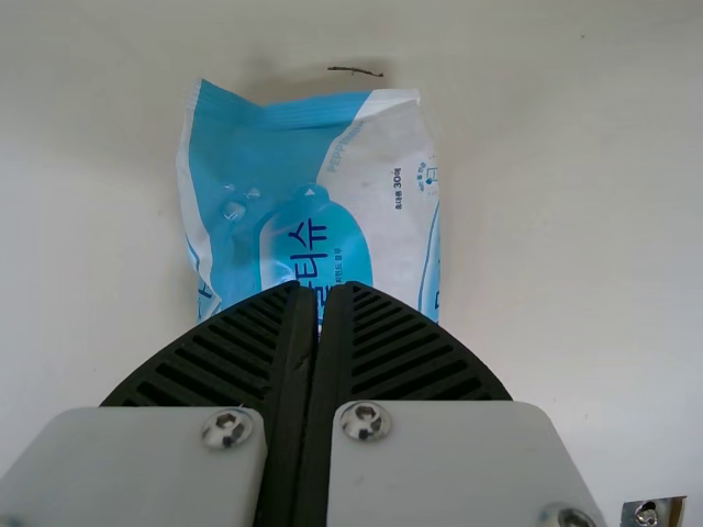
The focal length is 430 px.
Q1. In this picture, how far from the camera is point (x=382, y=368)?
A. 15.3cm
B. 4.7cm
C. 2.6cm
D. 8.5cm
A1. D.

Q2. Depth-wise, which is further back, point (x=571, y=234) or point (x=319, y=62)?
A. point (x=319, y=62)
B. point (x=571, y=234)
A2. B.

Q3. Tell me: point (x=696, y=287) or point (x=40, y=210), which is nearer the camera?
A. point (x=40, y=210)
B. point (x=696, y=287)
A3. A.

